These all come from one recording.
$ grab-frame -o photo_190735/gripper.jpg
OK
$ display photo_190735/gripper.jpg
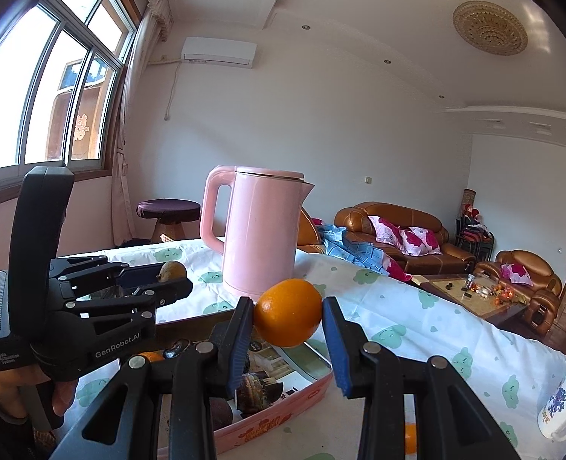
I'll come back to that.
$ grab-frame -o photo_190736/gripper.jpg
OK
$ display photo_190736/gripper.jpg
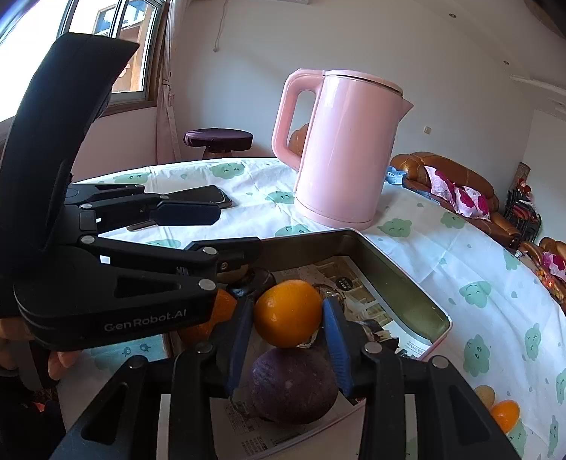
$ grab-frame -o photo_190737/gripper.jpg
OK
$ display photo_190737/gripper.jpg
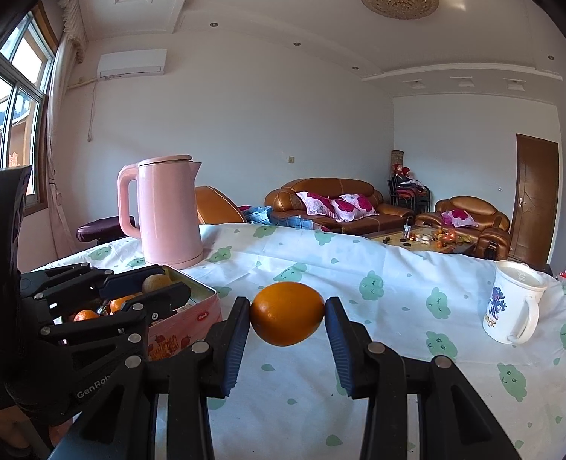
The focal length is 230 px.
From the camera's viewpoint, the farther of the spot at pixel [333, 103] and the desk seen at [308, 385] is the spot at pixel [333, 103].
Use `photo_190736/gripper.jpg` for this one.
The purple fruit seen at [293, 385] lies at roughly 0.09 m from the camera.
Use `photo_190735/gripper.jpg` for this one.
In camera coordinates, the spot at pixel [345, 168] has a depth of 2.71 m.
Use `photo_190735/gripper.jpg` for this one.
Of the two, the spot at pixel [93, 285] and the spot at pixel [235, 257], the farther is the spot at pixel [235, 257].
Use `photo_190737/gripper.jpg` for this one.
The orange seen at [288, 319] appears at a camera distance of 0.11 m.
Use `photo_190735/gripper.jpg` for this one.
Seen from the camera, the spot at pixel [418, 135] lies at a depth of 2.86 m.
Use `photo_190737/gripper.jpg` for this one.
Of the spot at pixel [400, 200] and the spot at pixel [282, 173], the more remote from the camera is the spot at pixel [400, 200].
